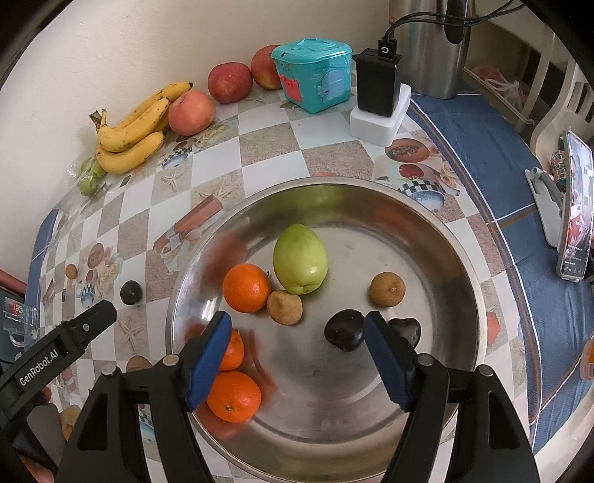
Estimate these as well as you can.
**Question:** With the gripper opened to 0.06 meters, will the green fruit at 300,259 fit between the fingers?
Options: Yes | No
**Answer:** Yes

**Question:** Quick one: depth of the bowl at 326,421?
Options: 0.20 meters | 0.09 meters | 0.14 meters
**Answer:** 0.14 meters

